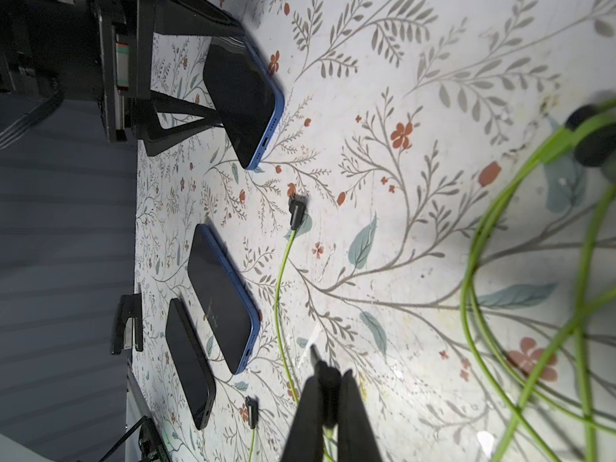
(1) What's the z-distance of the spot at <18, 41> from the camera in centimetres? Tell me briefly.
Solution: It's roughly 17.7 cm from the lens.
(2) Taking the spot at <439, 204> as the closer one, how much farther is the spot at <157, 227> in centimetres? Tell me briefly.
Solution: My estimate is 37.8 cm.
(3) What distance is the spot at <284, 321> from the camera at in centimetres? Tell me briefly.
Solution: Maybe 22.6 cm.
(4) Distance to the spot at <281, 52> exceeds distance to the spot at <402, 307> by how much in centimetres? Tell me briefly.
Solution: by 8.4 cm
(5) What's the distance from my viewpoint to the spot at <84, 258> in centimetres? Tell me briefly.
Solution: The spot at <84, 258> sits about 64.5 cm away.
